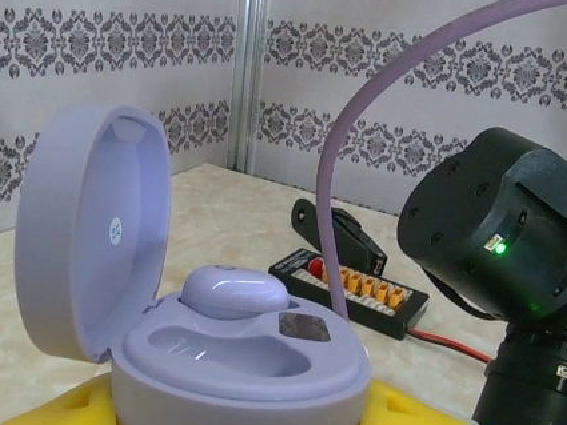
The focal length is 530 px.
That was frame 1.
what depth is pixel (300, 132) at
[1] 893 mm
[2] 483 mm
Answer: [1]
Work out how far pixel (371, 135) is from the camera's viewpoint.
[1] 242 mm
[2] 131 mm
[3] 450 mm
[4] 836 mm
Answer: [4]
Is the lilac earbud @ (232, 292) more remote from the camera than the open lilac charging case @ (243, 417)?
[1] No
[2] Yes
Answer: [2]
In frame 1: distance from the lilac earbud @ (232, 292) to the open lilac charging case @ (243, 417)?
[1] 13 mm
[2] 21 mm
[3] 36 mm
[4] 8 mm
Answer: [3]
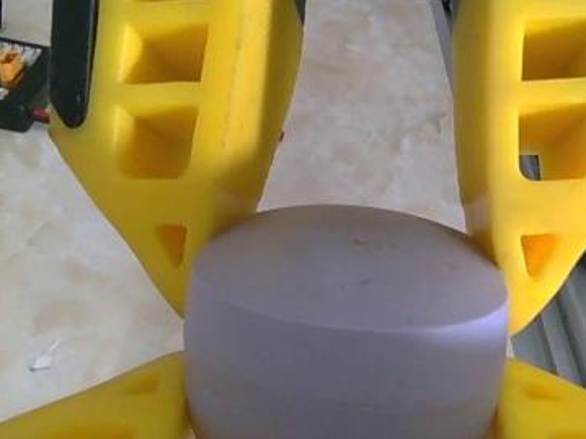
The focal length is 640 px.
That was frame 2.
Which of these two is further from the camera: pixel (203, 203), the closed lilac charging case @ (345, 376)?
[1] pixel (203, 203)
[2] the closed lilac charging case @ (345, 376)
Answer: [1]
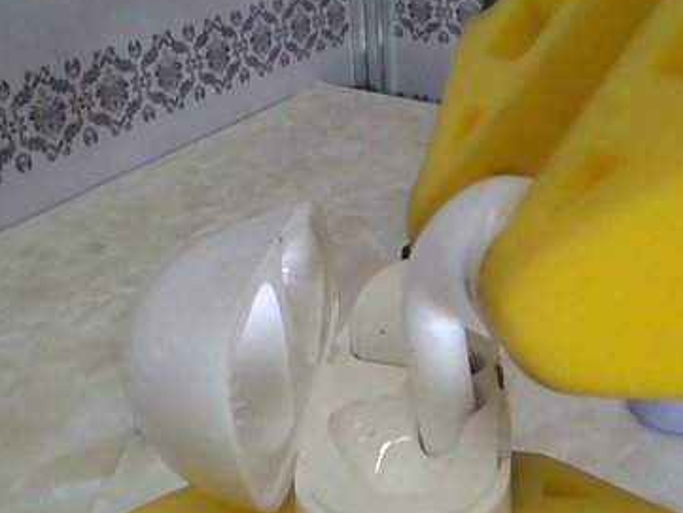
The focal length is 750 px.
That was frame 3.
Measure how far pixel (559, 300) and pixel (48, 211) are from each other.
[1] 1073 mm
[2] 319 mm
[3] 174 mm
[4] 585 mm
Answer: [4]
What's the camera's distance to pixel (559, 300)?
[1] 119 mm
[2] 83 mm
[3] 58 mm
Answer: [3]
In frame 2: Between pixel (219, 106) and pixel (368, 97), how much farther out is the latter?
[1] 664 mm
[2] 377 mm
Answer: [2]
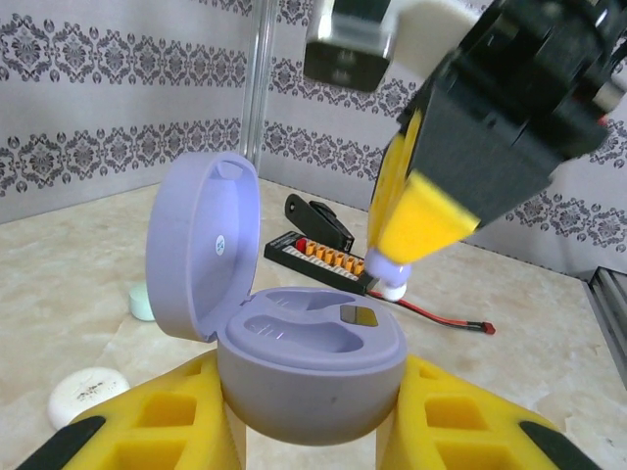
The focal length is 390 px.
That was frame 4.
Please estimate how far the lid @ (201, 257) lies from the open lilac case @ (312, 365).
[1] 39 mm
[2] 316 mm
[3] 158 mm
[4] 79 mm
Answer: [1]
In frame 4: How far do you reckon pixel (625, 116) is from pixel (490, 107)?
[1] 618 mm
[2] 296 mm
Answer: [1]
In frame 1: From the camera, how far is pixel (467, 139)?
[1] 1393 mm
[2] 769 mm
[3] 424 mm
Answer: [2]
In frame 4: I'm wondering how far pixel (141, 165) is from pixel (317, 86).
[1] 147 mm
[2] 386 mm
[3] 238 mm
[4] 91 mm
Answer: [2]
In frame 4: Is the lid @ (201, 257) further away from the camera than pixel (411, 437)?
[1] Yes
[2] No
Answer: [1]
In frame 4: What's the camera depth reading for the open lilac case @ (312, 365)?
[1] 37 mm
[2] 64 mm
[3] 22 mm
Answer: [2]
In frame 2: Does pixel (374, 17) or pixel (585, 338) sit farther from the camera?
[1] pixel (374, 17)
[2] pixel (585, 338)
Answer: [1]
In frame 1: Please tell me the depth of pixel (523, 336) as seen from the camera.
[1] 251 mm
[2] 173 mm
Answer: [1]
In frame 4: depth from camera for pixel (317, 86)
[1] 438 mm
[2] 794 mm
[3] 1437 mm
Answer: [2]
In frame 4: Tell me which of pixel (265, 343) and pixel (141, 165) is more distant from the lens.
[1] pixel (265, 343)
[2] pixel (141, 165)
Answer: [2]
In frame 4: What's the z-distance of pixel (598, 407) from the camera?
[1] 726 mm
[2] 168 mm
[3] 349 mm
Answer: [3]
